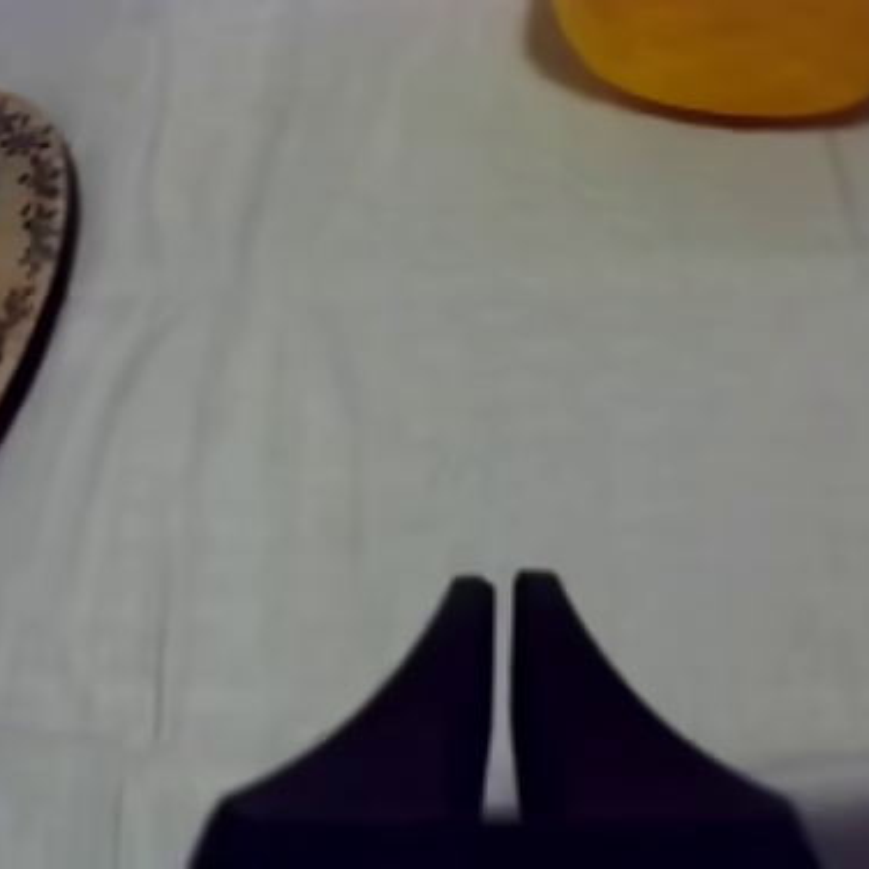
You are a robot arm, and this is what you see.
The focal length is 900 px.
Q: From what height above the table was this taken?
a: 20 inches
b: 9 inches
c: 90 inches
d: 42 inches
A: b
